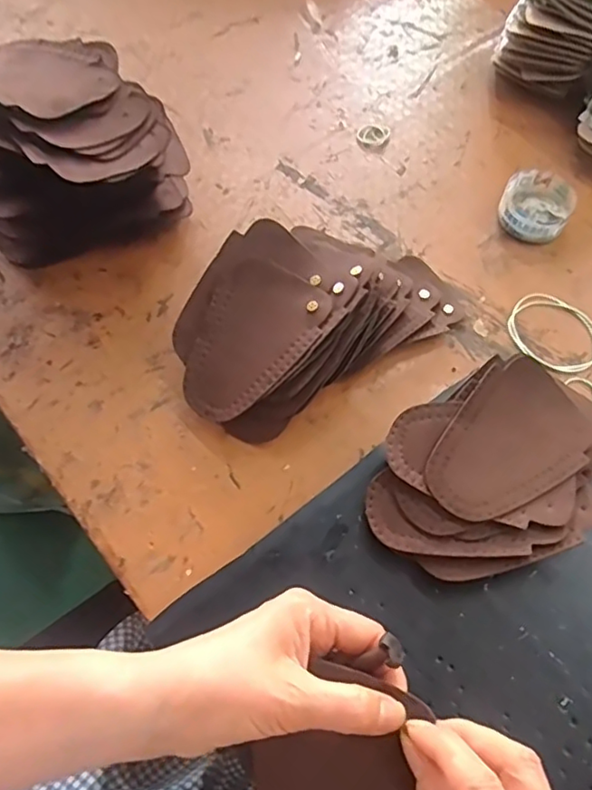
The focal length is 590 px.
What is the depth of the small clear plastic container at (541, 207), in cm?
55.2
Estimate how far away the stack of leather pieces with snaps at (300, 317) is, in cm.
46.6
